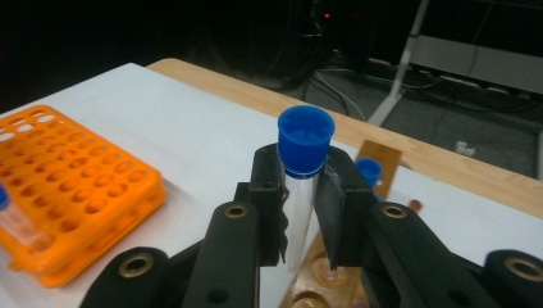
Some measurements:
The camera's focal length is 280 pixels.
To swap the blue-capped test tube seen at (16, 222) and the blue cap seen at (306, 125), which way should someone at the camera slide the blue cap seen at (306, 125), right or left?
Left
On a mirror-reversed display of this view, which side of the blue-capped test tube would the blue cap seen at (306, 125) show up on, right or left?
Left
If the robot collected items in top-down order as shown in the photo, which of the blue cap seen at (306, 125) or the blue-capped test tube would be collected later?
The blue-capped test tube
